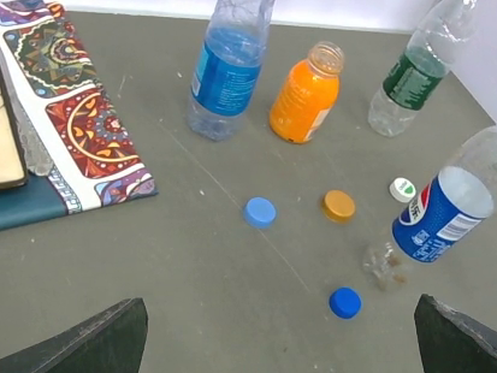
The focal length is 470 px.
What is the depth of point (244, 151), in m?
0.55
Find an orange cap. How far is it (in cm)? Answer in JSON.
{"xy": [337, 205], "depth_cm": 54.0}
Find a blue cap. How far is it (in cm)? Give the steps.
Pixel: (345, 301)
Opposite edges: (334, 292), (356, 313)
Apparent size = sqrt((356 - 334)**2 + (313 - 292)**2) = 30 px
Physical size ~ 3.0 cm
Depth = focal length * physical size / apparent size = 470 * 3.0 / 30 = 47.0 cm
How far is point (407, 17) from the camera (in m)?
0.90
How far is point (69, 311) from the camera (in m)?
0.38
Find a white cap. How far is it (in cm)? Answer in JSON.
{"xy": [402, 188], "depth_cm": 60.1}
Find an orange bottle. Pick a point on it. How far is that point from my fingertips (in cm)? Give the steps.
Where the fingertips would meet: at (278, 309), depth ~ 14.9 cm
Orange bottle: at (308, 94), depth ~ 52.8 cm
Forward = object depth - fingertip depth = 52.8 - 14.9 = 37.9 cm
Right of the fingertips ~ 3.6 cm
Down from the fingertips ~ -19.3 cm
Straight-line distance = sqrt(forward**2 + right**2 + down**2) = sqrt(37.9**2 + 3.6**2 + (-19.3)**2) = 42.7 cm
